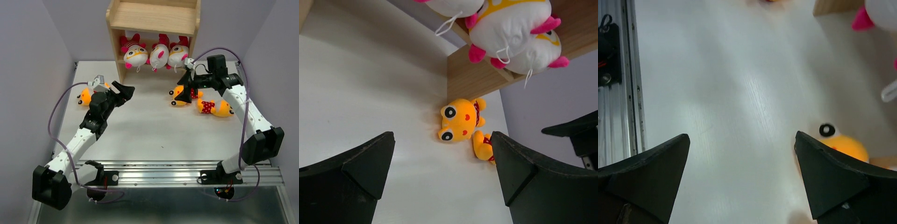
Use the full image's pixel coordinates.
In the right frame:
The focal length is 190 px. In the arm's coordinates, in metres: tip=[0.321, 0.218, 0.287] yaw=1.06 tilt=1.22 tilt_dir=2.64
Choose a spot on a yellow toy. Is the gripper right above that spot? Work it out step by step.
Yellow toy: at (848, 145)
Spot straight below the gripper: (753, 163)
Error right in the picture ≈ 0.169 m
Error up in the picture ≈ 0.020 m
Picture right, in the arm's axes = (cos(yaw), sin(yaw)) = (cos(1.06), sin(1.06)) = (0.489, 0.872)
Picture up, in the arm's axes = (-sin(yaw), cos(yaw)) = (-0.872, 0.489)
Move = error right × picture right + error up × picture up = 0.169 × (0.489, 0.872) + 0.020 × (-0.872, 0.489) = (0.065, 0.157) m
Target = tip + move = (0.321, 0.218) + (0.065, 0.157) = (0.386, 0.375) m
Distance to move = √(0.065² + 0.157²) = 0.170 m
Lined up (within 0.02 m)? 0.170 ≥ 0.02, so no
